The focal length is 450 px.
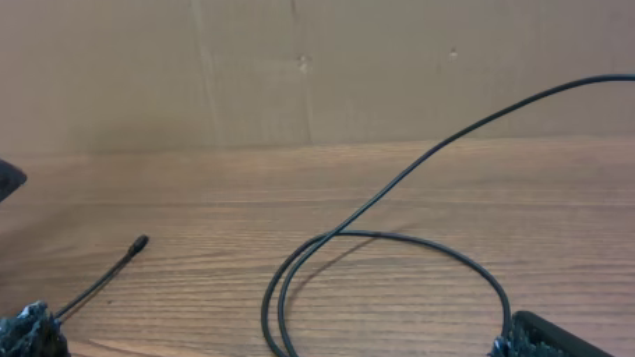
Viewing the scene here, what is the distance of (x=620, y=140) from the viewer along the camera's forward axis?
0.55 meters

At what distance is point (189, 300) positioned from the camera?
1.261 ft

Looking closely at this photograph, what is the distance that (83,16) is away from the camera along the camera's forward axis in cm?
64.0

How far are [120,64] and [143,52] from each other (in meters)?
0.05

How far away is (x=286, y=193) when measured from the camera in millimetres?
533

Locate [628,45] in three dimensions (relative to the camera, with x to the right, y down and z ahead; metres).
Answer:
(0.350, -0.151, 0.529)

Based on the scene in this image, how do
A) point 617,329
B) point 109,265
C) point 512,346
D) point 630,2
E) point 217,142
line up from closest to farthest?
point 512,346 → point 617,329 → point 109,265 → point 630,2 → point 217,142

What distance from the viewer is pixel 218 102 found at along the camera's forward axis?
0.66 m

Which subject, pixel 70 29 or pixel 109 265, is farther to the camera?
pixel 70 29

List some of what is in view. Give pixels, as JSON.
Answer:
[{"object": "charger", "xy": [387, 186]}]

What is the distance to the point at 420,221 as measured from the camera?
0.45 m

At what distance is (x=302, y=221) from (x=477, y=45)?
30.6 centimetres

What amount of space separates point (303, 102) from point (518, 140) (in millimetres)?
282

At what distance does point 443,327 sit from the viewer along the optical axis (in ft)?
1.08

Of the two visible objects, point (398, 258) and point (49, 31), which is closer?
point (398, 258)

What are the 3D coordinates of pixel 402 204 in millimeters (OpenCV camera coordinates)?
(88, 27, 481)

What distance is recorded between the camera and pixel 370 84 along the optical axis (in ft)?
1.98

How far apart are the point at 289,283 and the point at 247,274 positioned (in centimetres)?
4.3
